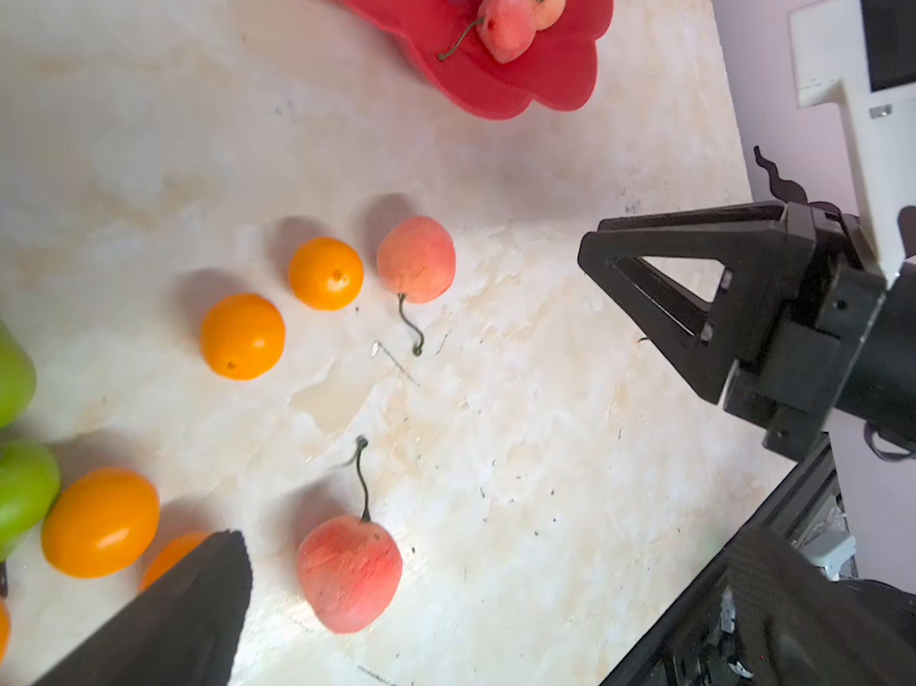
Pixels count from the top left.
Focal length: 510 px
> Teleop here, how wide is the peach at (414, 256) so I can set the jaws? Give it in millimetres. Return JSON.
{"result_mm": 39}
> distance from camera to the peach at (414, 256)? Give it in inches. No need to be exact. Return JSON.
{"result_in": 10}
